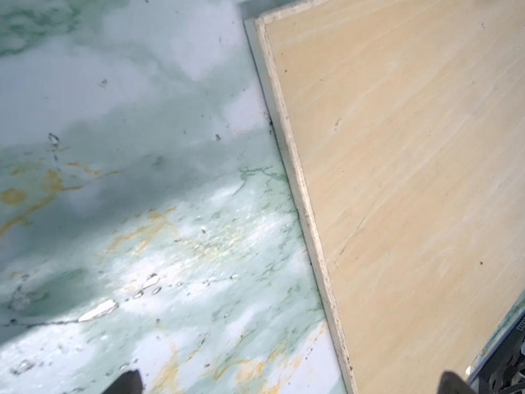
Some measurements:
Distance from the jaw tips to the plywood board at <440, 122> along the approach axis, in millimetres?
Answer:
140 mm.
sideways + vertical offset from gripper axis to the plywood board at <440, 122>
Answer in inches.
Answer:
4 in right, 1 in up.
